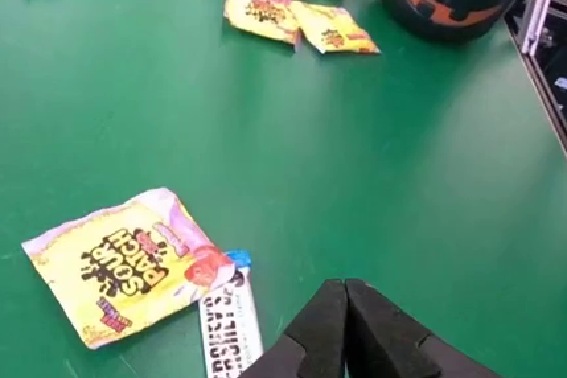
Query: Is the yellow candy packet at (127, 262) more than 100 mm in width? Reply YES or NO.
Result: NO
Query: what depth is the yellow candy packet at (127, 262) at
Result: About 8.5 in.
